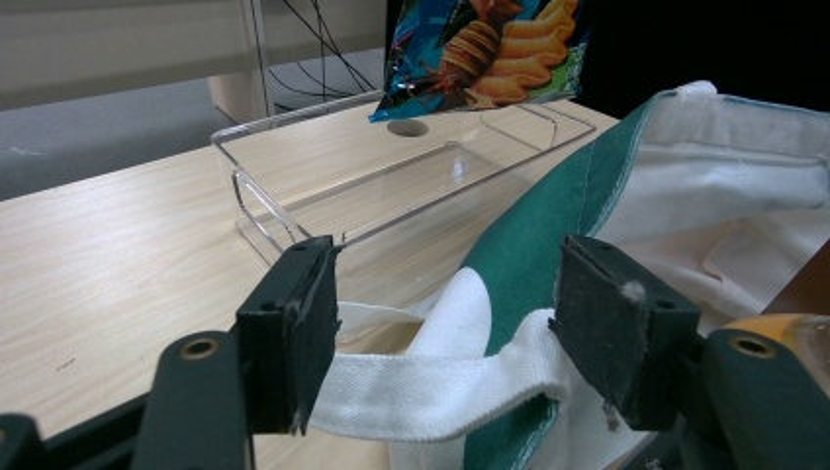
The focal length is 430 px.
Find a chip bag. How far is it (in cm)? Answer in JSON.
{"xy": [486, 53], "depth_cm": 28.9}
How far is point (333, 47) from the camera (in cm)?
164.3
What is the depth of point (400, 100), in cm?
30.3
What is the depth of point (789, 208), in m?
0.24
